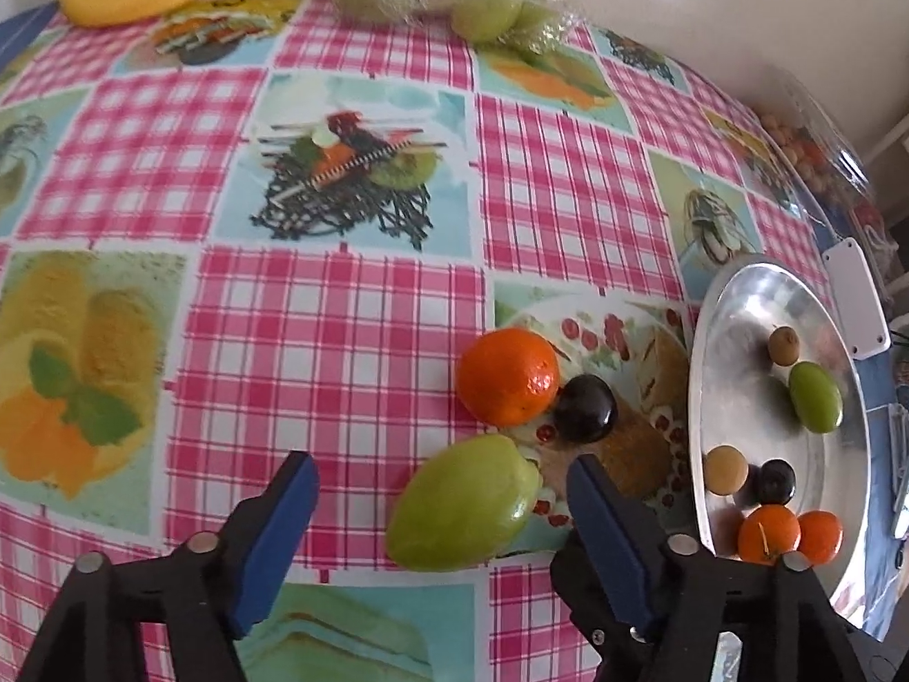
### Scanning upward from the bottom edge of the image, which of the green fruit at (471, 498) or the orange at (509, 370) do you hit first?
The green fruit

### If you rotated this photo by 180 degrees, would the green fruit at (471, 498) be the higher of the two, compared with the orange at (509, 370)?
Yes

